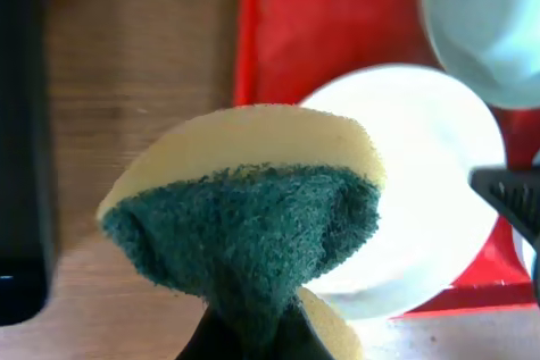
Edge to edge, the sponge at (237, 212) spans 51 mm.
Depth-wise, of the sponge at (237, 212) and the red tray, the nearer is the sponge.
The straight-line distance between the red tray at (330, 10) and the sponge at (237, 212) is 202 mm.
